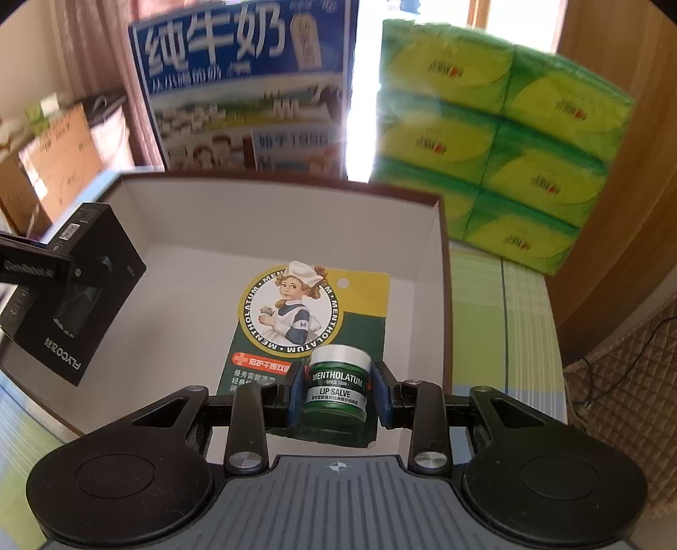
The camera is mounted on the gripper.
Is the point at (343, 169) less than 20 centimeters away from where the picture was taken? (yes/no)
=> no
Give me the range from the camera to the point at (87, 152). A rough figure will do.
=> ~88 centimeters
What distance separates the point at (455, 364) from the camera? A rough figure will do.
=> ~28 centimeters
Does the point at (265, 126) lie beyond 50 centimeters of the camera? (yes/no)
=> no
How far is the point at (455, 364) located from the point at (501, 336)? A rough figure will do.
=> ~7 centimeters
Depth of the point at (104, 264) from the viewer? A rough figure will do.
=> ~20 centimeters
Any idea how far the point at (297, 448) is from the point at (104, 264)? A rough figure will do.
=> ~21 centimeters
